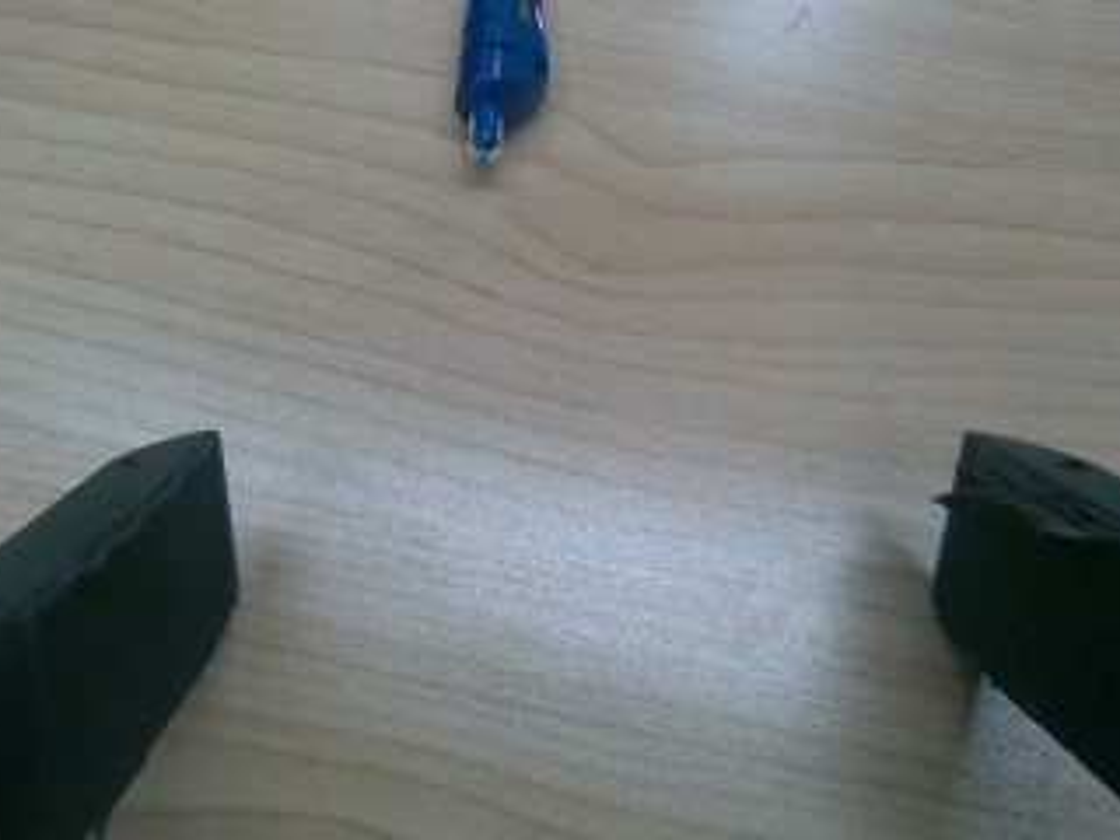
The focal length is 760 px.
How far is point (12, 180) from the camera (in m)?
0.132
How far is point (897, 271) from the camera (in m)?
0.123
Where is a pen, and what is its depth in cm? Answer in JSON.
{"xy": [502, 64], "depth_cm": 13.1}
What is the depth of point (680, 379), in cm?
11.4
